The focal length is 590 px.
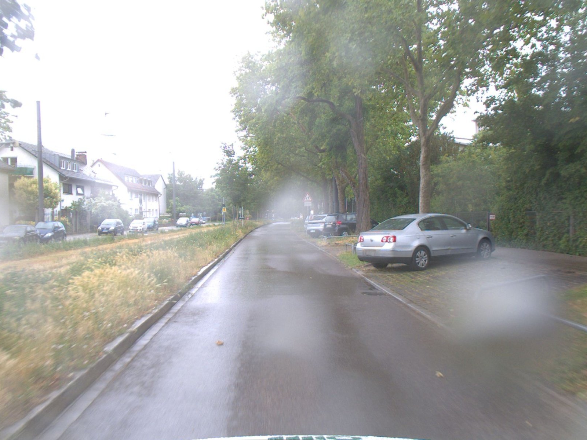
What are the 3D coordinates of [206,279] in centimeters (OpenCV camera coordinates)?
(-216, 142, 1476)

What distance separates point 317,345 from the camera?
7293 mm

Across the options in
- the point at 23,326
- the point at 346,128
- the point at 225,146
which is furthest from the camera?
the point at 225,146

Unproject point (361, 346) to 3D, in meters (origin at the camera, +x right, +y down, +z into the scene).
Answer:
(0.83, 1.49, 7.30)

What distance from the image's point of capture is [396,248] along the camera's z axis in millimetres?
15843

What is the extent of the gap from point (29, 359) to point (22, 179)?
7017cm

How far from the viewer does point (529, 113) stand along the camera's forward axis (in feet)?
63.4

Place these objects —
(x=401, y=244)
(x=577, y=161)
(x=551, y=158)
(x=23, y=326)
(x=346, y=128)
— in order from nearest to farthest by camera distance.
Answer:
(x=23, y=326) < (x=401, y=244) < (x=577, y=161) < (x=551, y=158) < (x=346, y=128)

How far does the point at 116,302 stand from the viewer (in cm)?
792

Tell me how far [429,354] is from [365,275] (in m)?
9.08

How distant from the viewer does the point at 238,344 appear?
7.28m

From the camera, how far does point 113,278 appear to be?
9.50 metres

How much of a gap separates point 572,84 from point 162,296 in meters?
14.2

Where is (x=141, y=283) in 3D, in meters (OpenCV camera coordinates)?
(-2.48, 0.99, 9.59)

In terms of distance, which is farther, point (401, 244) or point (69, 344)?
point (401, 244)

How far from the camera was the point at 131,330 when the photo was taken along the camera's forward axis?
23.7ft

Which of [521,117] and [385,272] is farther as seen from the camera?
[521,117]

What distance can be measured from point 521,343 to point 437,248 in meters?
9.66

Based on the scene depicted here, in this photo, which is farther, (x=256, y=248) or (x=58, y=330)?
(x=256, y=248)

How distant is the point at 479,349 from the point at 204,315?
14.0 feet

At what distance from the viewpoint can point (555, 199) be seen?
63.7ft

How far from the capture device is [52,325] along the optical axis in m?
6.26

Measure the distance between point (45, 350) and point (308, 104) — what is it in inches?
1149
